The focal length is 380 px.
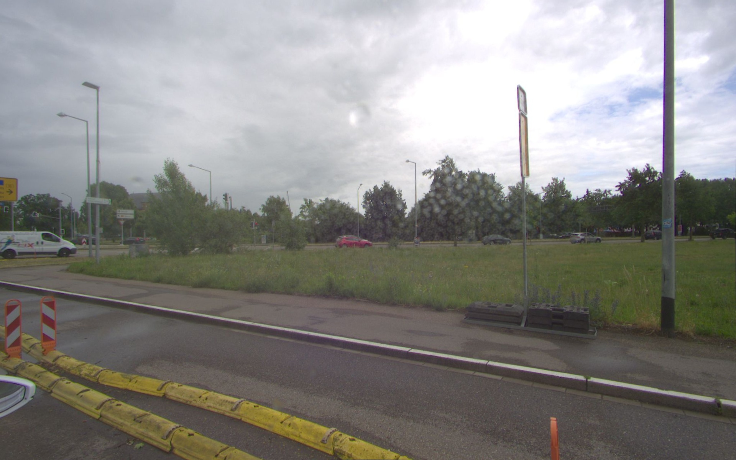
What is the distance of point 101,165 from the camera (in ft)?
57.1

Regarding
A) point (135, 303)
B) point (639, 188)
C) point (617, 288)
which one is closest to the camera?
point (135, 303)

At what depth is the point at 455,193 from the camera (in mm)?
43347

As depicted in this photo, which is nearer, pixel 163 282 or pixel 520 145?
pixel 520 145

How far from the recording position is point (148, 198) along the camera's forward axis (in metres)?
23.7

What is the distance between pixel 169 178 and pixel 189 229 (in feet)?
12.7

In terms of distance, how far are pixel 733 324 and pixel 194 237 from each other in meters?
24.6

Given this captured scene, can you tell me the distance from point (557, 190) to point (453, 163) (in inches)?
1786

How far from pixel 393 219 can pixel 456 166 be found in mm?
34280

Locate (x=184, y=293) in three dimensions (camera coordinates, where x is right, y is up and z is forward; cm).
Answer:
(-472, -140, 963)

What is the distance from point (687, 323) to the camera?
206 inches

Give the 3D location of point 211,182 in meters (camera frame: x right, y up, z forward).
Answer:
(-20.73, 6.94, 49.66)

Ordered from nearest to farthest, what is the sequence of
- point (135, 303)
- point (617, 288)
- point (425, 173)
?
point (135, 303)
point (617, 288)
point (425, 173)

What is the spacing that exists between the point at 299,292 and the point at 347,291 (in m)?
1.35

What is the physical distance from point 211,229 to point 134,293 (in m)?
15.1

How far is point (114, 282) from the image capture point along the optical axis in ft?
38.9

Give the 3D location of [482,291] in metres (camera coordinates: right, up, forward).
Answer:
(2.40, -1.11, 7.89)

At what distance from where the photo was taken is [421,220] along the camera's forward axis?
7201 centimetres

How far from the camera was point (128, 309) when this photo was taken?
8.36 m

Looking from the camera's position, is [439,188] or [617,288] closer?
[617,288]

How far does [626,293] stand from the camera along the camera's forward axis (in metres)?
8.31

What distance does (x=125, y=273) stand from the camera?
13.4 m

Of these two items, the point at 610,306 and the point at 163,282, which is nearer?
the point at 610,306
